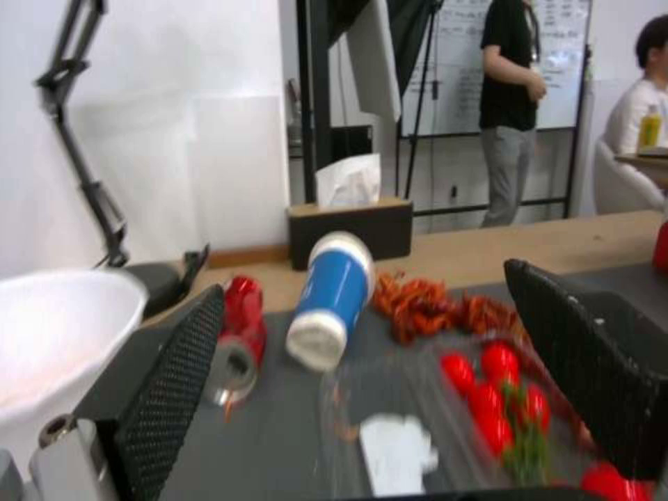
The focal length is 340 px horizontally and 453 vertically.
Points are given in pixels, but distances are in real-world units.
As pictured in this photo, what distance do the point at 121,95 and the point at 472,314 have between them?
681 mm

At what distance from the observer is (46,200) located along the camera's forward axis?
0.66m

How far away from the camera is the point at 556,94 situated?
2549 millimetres

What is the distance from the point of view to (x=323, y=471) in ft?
0.85

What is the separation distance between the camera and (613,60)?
2572 mm

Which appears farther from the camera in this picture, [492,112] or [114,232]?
[492,112]

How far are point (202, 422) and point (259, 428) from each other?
0.188 ft

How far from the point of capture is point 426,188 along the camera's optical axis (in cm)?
271.5

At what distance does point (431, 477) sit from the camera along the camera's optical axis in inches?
9.39

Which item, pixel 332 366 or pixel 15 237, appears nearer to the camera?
pixel 332 366

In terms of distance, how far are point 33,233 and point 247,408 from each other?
638 mm

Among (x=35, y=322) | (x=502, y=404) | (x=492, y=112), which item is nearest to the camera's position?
(x=502, y=404)

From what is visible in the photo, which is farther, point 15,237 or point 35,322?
point 15,237

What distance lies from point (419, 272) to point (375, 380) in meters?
0.29

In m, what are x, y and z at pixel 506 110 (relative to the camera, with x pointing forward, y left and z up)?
(1.941, -1.000, 0.613)

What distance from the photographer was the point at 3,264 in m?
0.67

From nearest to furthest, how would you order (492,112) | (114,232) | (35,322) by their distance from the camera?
(35,322) → (114,232) → (492,112)

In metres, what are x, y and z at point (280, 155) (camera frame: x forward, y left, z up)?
(0.677, 0.107, 0.144)

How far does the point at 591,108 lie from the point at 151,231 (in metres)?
3.12

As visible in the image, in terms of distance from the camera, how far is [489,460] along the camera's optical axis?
0.24 metres

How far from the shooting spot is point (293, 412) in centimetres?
31.9

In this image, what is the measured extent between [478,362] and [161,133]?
25.22 inches

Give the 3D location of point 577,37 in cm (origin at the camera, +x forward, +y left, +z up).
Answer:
(245.6, -180.1, 118.2)
